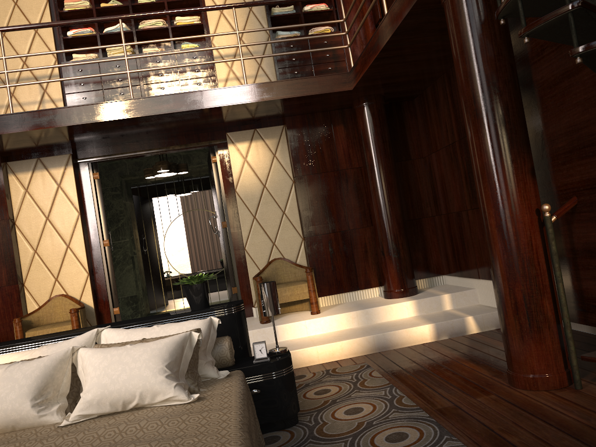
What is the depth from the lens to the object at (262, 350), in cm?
269.0
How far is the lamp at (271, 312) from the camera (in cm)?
283.0
